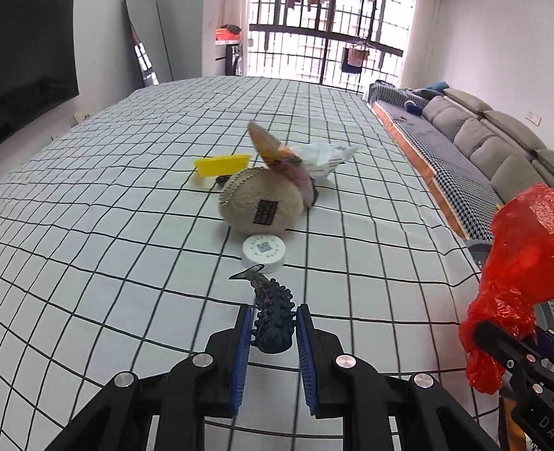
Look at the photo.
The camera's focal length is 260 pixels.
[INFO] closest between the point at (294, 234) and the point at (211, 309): point at (211, 309)
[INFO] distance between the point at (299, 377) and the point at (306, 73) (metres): 4.066
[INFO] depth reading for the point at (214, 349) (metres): 0.082
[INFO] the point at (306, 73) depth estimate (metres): 3.399
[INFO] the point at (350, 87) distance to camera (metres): 3.417
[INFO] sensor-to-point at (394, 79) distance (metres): 3.209
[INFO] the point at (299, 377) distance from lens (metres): 0.150
